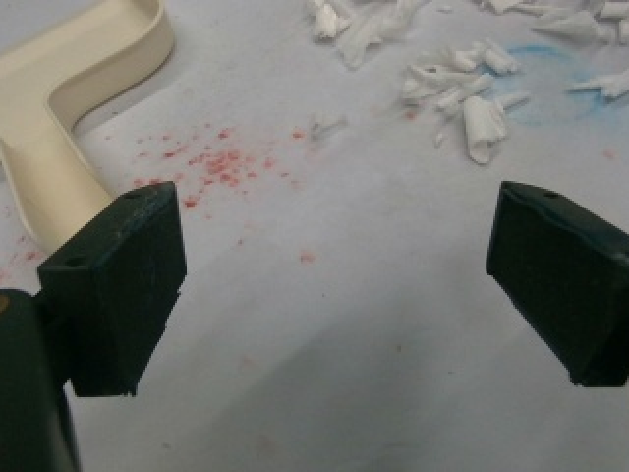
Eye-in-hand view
What is the depth value of the surface at (366, 30), in cm?
~20.3cm
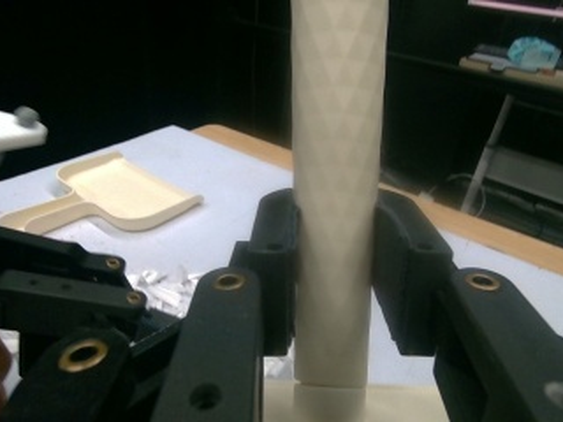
What is the depth value of the surface at (157, 51), in cm?
~125.0cm
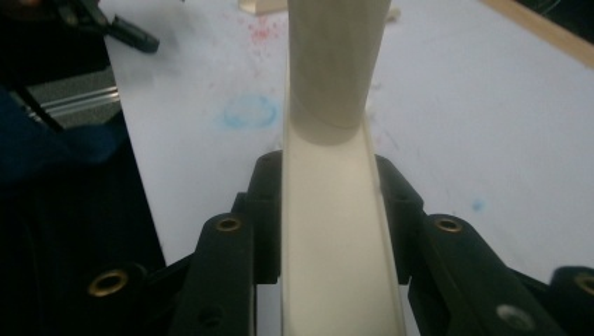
What is the depth value of the surface at (308, 165), in cm?
~9.0cm
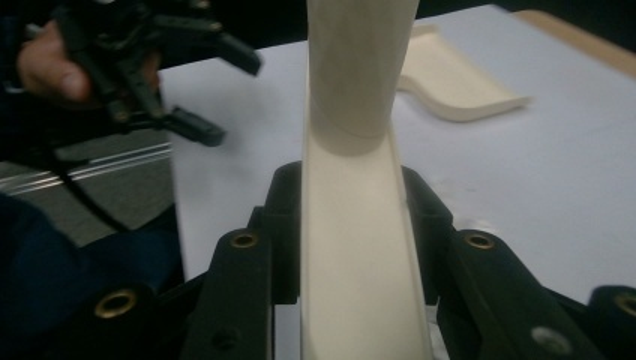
What is the depth value of the surface at (452, 18), in cm?
~47.0cm
